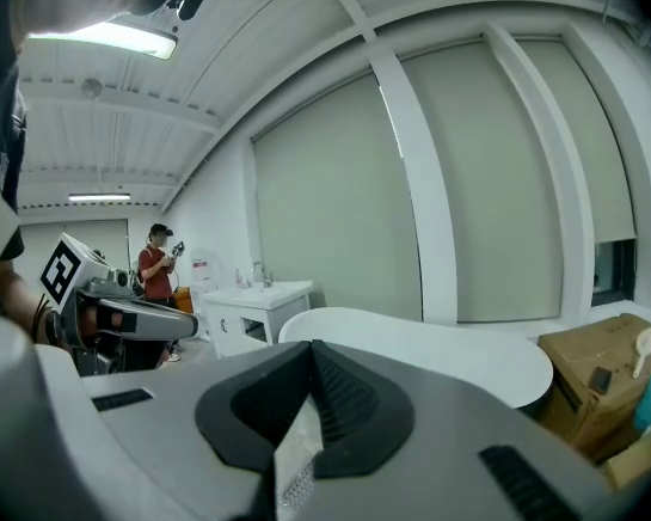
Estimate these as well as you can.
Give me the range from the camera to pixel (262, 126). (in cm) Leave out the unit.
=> 170.8
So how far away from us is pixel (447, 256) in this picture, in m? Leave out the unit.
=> 0.950
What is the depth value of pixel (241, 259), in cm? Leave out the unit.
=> 194.5
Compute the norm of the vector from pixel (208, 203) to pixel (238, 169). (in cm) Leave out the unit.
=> 86.8
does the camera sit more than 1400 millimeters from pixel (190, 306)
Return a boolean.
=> True
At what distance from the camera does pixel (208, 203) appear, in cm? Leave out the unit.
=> 228.7
